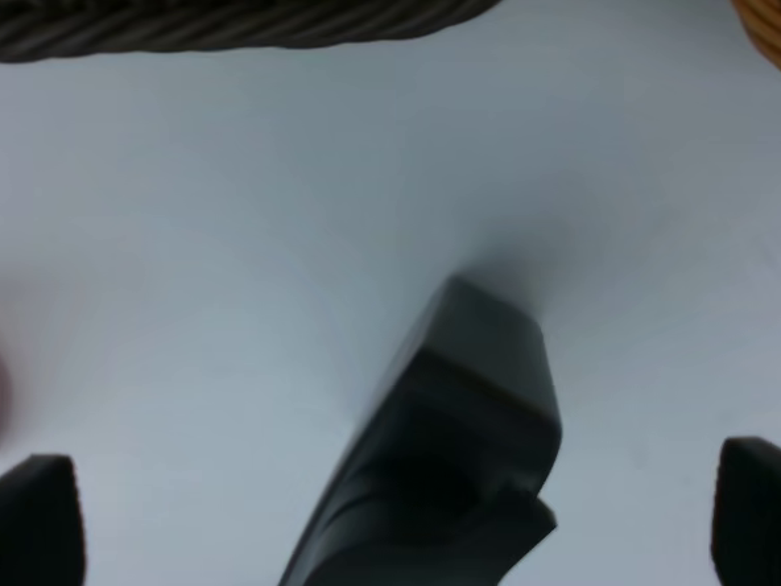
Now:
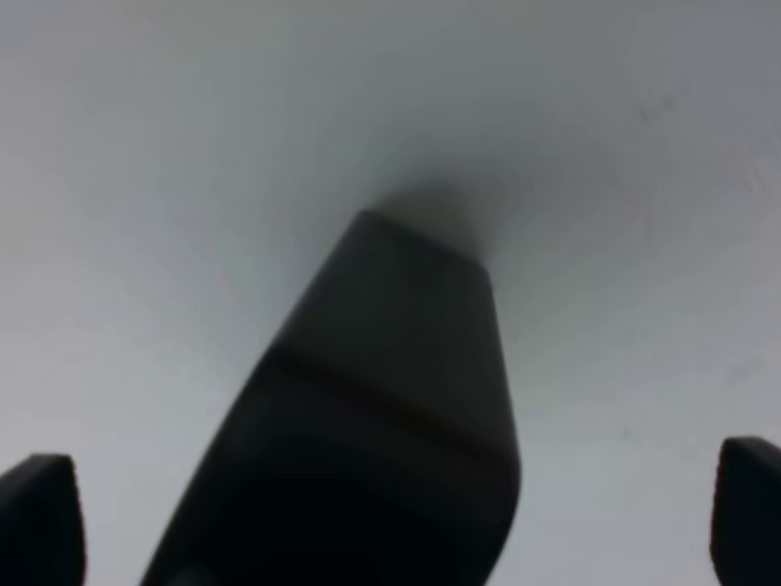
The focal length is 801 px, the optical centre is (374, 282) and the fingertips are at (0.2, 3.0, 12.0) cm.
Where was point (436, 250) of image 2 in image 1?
[502, 305]
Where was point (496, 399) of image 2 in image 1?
[546, 391]
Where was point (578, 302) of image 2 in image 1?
[607, 353]
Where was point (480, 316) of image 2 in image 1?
[536, 349]
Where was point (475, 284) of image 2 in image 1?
[532, 330]
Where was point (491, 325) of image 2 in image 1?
[543, 356]
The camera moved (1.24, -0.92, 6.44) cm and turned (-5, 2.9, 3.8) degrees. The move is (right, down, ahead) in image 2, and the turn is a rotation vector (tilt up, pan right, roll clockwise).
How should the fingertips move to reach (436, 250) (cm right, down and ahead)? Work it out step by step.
In image 1: (502, 305)
Lens distortion: small
Without the rotation = (502, 305) rotated by (5, -2.9, -3.8) degrees = (460, 228)
Parallax in x = 460 - 436 = 24 px
Pixels from centre = 460 - 374 = 86 px
Depth = (focal length * move right - pixels from centre * move ahead) / parallax = (801 * 1.24 - 86 * 6.44) / 24 = (993.24 - 553.84) / 24 = 439.4 / 24 = 18.3 cm
Right of the camera = (x - centre x) * depth / focal length = (436 - 374) * 18.3 / 801 = 1.4 cm
Down from the camera = (y - centre y) * depth / focal length = (250 - 282) * 18.3 / 801 = -0.7 cm
From the fingertips = (right, down, depth) - fingertips = (1.4, -0.7, 18.3) - (0.2, 3.0, 12.0) = (1.2, -3.7, 6.3) cm
Between the fingers? no
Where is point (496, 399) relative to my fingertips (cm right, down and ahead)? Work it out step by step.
In image 1: (546, 391)
Lens distortion: small
Without the rotation = (546, 391) rotated by (5, -2.9, -3.8) degrees = (507, 310)
Parallax in y = 310 - 399 = -89 px
Pixels from centre = 310 - 282 = 28 px
Depth = (focal length * move down - pixels from centre * move ahead) / parallax = (801 * (-0.92) - 28 * 6.44) / (-89) = (-736.92 - 180.32) / (-89) = -917.24 / (-89) = 10.3 cm
Right of the camera = (x - centre x) * depth / focal length = (496 - 374) * 10.3 / 801 = 1.6 cm
Down from the camera = (y - centre y) * depth / focal length = (399 - 282) * 10.3 / 801 = 1.5 cm
From the fingertips = (right, down, depth) - fingertips = (1.6, 1.5, 10.3) - (0.2, 3.0, 12.0) = (1.4, -1.5, -1.7) cm
Between the fingers? no
